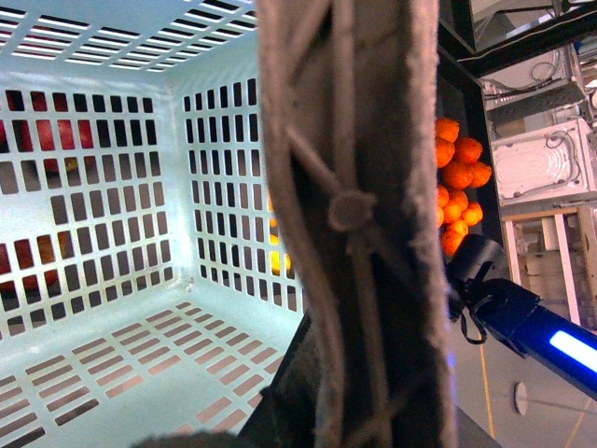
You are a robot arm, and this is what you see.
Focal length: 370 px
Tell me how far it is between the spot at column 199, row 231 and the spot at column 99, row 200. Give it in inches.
About 3.5 in.
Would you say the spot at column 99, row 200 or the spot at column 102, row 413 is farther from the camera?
The spot at column 99, row 200.
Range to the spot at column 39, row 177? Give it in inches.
About 10.3 in.
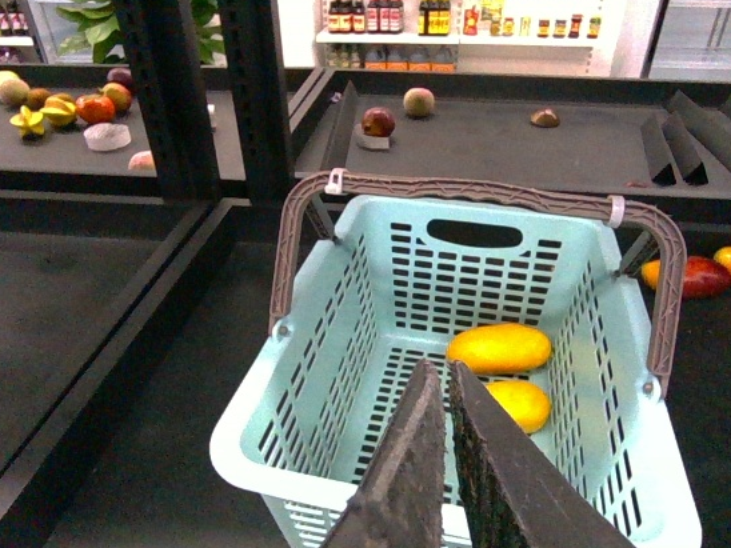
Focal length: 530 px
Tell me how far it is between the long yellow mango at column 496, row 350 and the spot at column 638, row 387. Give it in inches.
About 9.1 in.
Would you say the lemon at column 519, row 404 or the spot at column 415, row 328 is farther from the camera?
The spot at column 415, row 328.
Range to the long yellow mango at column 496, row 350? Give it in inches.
About 23.4 in.
